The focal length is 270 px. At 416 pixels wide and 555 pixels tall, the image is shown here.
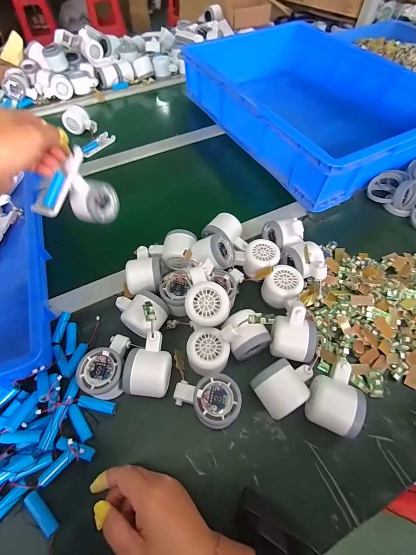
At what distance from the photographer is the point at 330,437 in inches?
14.03

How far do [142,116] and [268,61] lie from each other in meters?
0.473

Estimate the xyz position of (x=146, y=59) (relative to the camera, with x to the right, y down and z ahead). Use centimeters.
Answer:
(-19.5, -68.8, 83.4)

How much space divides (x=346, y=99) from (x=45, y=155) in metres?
0.785

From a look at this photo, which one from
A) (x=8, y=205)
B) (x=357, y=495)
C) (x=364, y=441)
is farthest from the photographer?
(x=8, y=205)

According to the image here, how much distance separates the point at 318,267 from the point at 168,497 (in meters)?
0.349

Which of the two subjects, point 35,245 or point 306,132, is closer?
point 35,245

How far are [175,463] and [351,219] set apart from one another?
520mm

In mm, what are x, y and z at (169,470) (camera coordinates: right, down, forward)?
(-49, 238, 337)

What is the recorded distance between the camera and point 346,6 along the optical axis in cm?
98.4

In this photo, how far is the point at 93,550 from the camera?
30.1 centimetres

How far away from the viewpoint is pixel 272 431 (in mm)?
360

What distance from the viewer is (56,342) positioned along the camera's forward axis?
1.323 ft

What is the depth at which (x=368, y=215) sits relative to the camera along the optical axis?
55.3cm

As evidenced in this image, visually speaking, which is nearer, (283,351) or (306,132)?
(283,351)

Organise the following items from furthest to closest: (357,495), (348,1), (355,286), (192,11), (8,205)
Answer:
(192,11)
(348,1)
(8,205)
(355,286)
(357,495)

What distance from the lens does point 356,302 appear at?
0.430 metres

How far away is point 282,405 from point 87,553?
0.885 feet

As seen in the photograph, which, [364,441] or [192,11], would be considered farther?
[192,11]

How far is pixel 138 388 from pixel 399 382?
0.362 m

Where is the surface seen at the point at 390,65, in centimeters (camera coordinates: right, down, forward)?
(43.7, -51.0, 65.4)

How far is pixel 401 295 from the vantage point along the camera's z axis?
437 mm

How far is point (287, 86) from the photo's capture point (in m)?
0.822
